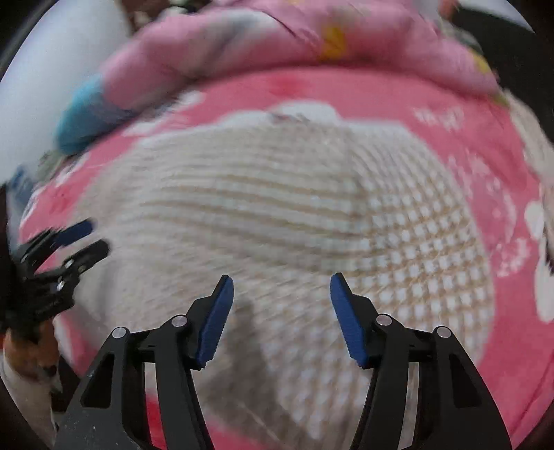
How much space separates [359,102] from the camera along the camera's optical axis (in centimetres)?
32.1

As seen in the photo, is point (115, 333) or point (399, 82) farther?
point (399, 82)

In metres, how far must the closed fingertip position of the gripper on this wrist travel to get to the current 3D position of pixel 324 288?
0.034

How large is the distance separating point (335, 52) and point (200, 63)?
0.352 metres

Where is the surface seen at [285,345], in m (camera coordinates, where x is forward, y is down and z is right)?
(0.131, 0.081, 0.001)

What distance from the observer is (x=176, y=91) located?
48.7 centimetres

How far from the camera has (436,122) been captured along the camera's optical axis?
0.264 meters

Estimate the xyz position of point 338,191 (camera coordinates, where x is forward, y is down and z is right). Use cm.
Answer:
(17.9, -3.1, 4.8)

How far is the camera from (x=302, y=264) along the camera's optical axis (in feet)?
0.520

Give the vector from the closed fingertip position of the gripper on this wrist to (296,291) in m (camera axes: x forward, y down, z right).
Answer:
(0.020, 0.010, 0.008)

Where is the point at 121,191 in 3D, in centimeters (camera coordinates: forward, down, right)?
(23.3, -5.1, -22.7)

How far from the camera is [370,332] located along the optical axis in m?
0.074

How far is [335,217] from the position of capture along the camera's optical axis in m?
0.170

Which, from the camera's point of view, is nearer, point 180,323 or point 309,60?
point 180,323

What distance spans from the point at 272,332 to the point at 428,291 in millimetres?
116

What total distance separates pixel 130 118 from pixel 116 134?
88 millimetres

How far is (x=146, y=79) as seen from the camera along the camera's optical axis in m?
0.383

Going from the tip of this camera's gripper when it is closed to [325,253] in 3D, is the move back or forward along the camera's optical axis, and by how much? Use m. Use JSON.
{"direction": "forward", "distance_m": 0.030}

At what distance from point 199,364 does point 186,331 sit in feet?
0.052

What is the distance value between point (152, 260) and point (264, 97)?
36.9 cm

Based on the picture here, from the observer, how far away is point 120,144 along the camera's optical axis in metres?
0.443

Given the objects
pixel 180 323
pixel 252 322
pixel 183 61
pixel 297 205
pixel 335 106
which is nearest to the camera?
pixel 180 323

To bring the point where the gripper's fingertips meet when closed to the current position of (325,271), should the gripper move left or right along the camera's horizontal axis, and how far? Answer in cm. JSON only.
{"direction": "right", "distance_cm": 3.0}

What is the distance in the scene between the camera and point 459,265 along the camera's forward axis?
4.79 inches

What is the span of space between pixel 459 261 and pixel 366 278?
0.266 feet

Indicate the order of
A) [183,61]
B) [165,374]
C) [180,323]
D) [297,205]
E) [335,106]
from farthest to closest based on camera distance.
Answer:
[183,61]
[335,106]
[297,205]
[180,323]
[165,374]

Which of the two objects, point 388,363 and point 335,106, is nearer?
point 388,363
